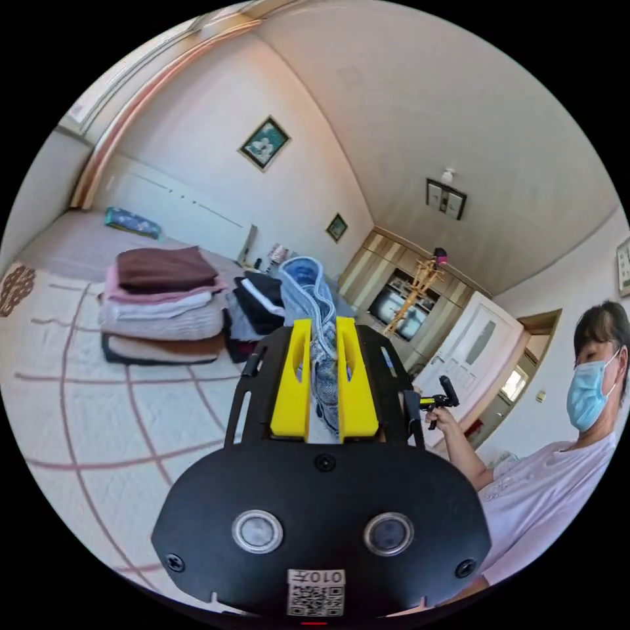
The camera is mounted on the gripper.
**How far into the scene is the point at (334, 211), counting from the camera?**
3.69 m

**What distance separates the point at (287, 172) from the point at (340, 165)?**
1.35 m

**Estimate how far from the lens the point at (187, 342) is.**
0.50 m

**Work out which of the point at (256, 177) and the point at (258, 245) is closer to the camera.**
the point at (256, 177)

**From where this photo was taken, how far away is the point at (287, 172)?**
2.38 m

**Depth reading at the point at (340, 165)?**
2.92 m

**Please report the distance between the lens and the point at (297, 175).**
2.53 m

